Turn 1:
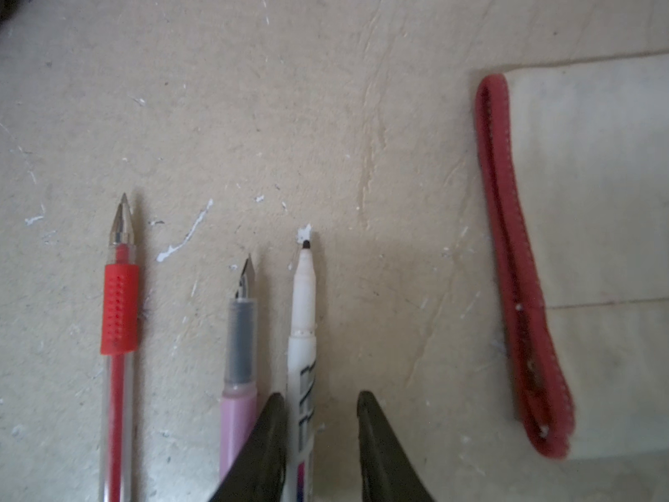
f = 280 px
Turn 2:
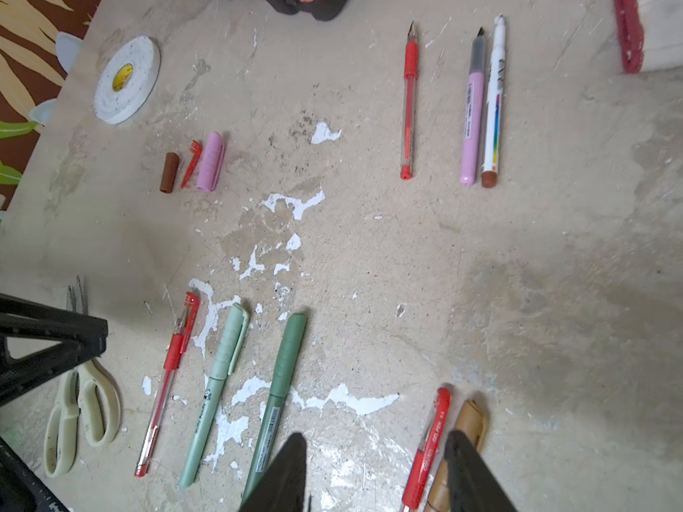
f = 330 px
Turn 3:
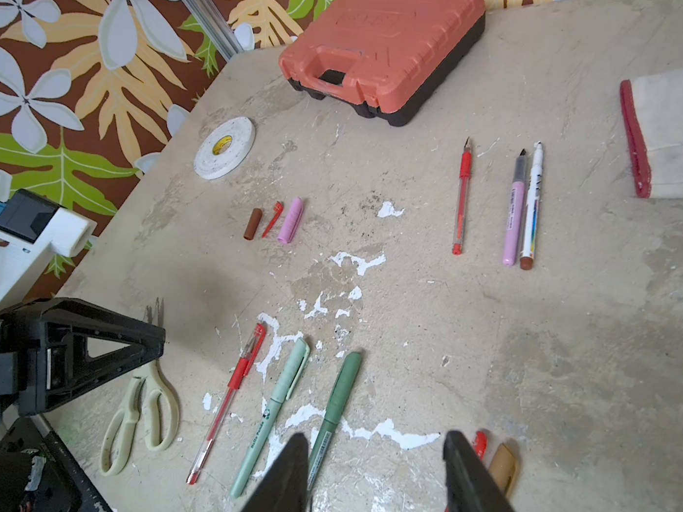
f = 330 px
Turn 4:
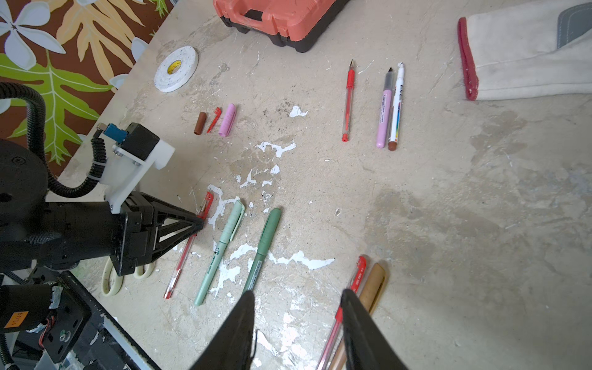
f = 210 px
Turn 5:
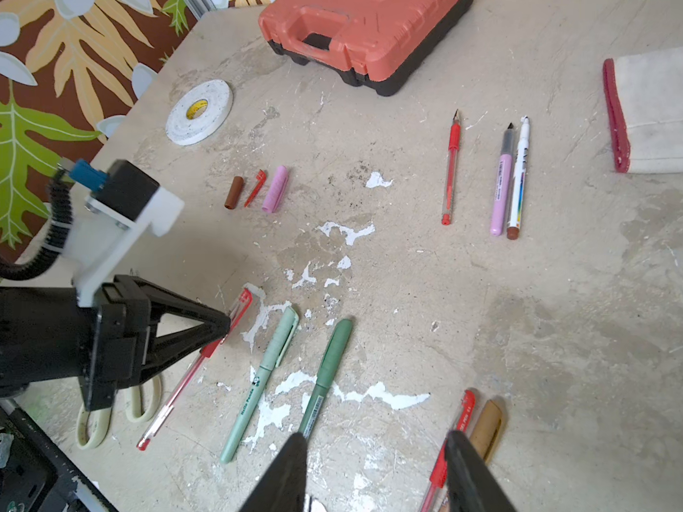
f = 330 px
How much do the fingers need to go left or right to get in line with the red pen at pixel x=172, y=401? 199 mm left
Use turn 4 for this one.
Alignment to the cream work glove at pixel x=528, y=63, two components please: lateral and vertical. 264 mm right; 95 mm up
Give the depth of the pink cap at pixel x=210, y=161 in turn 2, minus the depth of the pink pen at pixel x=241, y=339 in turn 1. 228 mm
